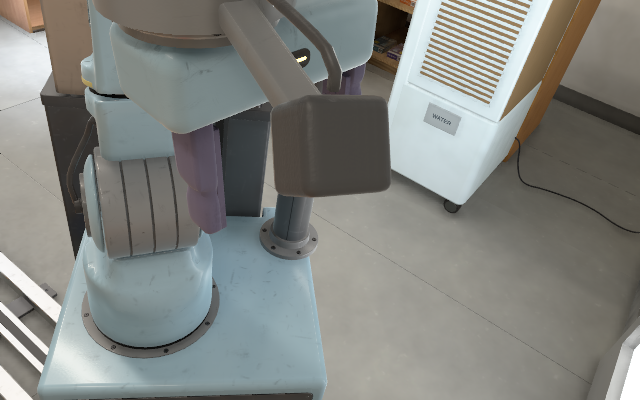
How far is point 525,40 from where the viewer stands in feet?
5.32

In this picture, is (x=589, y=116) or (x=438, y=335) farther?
(x=589, y=116)

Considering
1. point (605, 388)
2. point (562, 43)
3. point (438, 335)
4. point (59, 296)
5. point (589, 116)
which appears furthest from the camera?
point (589, 116)

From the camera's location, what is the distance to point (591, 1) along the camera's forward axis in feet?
7.08

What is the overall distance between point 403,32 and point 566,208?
1.61m

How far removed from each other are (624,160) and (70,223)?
8.831 feet

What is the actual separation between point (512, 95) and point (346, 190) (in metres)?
1.79

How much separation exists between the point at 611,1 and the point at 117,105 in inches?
116.27

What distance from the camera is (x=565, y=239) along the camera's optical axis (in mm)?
2107

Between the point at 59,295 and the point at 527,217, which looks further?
the point at 527,217

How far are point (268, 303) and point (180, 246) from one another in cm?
18.6

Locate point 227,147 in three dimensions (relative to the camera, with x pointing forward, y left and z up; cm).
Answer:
(74.0, 13.0, 7.4)

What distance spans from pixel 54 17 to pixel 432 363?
134.1cm

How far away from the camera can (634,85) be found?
2823 mm

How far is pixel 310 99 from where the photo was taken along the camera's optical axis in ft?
0.39

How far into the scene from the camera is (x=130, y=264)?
564 mm

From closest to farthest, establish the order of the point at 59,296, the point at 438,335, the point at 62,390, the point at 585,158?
1. the point at 62,390
2. the point at 59,296
3. the point at 438,335
4. the point at 585,158

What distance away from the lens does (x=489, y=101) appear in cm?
177.2

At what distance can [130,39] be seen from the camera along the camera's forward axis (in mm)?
179

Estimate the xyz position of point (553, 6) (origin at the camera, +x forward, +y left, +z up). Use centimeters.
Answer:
(158.8, -70.2, 58.2)

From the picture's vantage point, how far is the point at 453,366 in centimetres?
156.4

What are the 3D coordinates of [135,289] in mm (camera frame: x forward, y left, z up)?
(570, 199, -97)

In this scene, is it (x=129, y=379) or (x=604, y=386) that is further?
(x=604, y=386)
